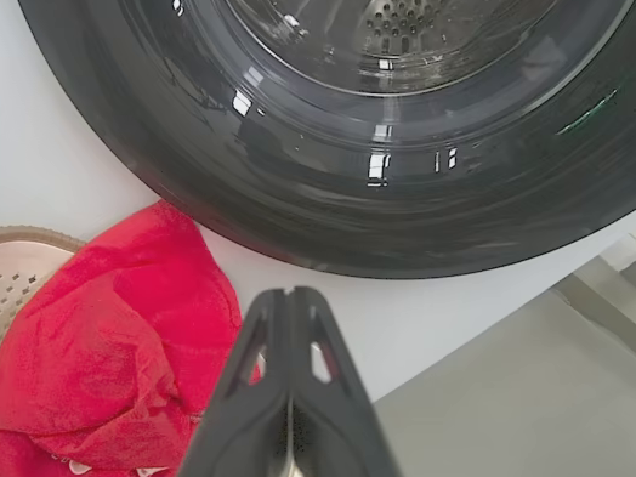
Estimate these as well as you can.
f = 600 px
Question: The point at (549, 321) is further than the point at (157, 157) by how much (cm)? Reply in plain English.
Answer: 88.1 centimeters more distance.

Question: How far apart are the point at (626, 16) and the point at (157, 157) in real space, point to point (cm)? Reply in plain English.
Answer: The distance is about 31.7 centimeters.

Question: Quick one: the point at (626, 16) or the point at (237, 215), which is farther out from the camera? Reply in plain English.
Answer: It would be the point at (237, 215).

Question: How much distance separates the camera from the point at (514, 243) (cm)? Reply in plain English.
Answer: The camera is 43.9 centimeters from the point at (514, 243).

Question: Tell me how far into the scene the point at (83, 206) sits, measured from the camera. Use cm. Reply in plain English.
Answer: 49.3 centimeters from the camera.

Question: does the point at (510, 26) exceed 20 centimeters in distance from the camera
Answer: Yes

